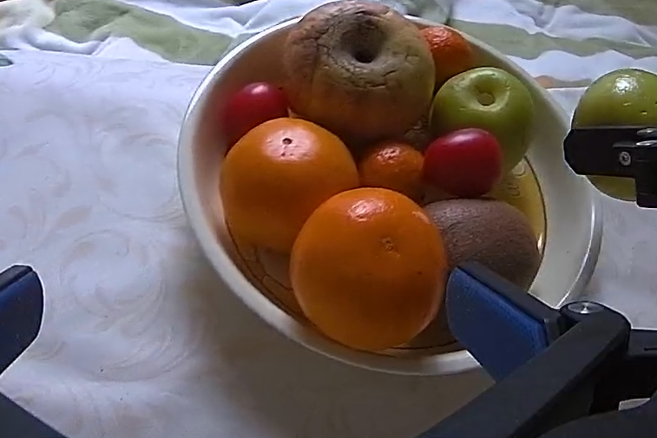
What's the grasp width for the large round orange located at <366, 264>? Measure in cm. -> 5.5 cm.
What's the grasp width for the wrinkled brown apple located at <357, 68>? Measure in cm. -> 7.0 cm.
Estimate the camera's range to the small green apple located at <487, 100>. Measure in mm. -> 291 mm.
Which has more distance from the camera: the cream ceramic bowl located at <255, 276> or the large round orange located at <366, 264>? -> The cream ceramic bowl.
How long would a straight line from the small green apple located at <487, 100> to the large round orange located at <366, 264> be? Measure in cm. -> 12.1 cm.
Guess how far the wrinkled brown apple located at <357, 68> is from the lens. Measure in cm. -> 28.1 cm.
